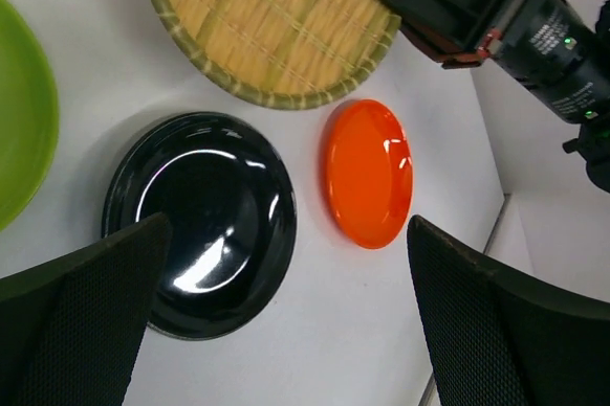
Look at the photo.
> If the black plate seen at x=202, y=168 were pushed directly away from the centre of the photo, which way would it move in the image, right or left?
left
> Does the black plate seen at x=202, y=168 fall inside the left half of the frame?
yes
